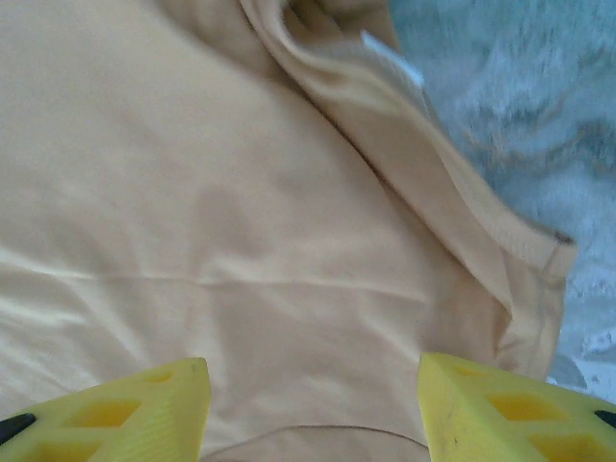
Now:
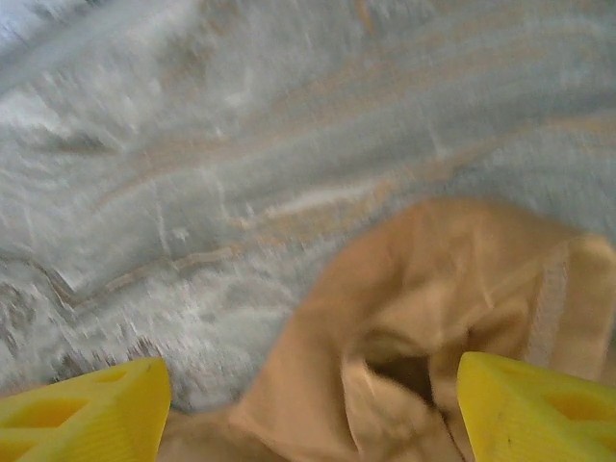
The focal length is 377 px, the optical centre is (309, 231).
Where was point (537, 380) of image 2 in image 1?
on the gripper
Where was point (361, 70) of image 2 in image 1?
out of view
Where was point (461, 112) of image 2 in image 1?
out of view
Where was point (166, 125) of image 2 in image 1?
out of view
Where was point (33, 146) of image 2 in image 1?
out of view
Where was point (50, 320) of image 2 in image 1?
out of view
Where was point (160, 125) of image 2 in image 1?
out of view
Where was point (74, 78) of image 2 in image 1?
out of view
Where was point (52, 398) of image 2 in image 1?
on the gripper
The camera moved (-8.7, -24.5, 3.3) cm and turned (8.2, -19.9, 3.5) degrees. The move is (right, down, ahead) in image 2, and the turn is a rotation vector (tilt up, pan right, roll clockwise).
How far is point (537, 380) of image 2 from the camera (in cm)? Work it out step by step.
Same point in image 1: it moves with the camera, so can't triangulate
Estimated depth ≈ 7.2 cm
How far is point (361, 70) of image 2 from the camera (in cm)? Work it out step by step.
Same point in image 1: out of view, so can't triangulate
Estimated depth ≈ 14.5 cm
